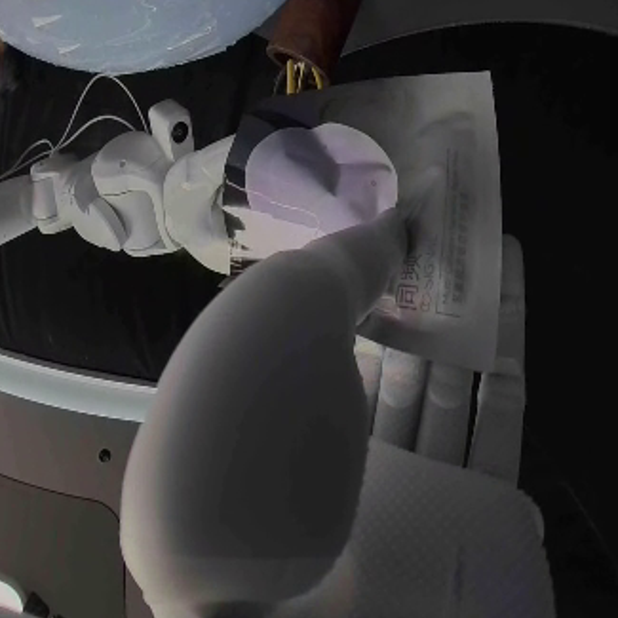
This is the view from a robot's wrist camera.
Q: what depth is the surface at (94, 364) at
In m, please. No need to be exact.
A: 1.2 metres or so.
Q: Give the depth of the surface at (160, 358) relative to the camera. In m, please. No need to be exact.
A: Somewhere near 1.4 metres.
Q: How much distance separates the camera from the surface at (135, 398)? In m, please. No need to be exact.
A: About 1.3 metres from the camera.
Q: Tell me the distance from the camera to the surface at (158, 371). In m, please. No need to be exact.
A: The depth is 1.4 metres.
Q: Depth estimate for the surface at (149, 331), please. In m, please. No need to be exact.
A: Close to 1.3 metres.
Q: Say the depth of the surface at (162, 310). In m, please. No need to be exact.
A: Roughly 1.3 metres.
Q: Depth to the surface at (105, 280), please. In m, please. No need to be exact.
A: Around 1.1 metres.
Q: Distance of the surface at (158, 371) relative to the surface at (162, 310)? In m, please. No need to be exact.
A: About 0.4 metres.
